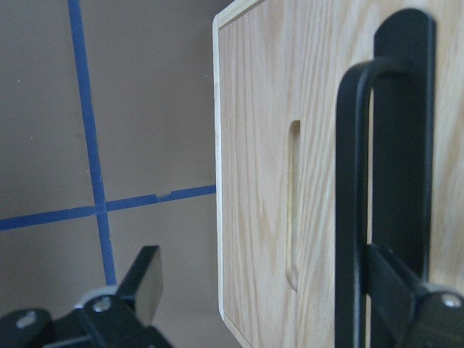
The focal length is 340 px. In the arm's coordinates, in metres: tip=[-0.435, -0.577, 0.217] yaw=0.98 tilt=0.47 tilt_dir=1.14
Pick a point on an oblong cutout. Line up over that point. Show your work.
Oblong cutout: pixel (293, 202)
Going straight down, the gripper lands at: (160, 186)
Gap right in the image: about 0.064 m
Gap up in the image: about 0.005 m, ignoring height (the point only appears below the landing spot because of the viewpoint)
Image right, in the arm's axes = (cos(yaw), sin(yaw)) = (cos(0.98), sin(0.98)) = (0.557, 0.830)
Image up, in the arm's axes = (-sin(yaw), cos(yaw)) = (-0.830, 0.557)
Move = gap right * image right + gap up * image up = 0.064 * (0.557, 0.830) + 0.005 * (-0.830, 0.557) = (0.031, 0.056) m
Goal = tip + move = (-0.435, -0.577) + (0.031, 0.056) = (-0.404, -0.521) m
Distance to move = sqrt(0.031^2 + 0.056^2) = 0.064 m
Lined up to begin with (within 0.02 m)? 0.064 >= 0.02, so no
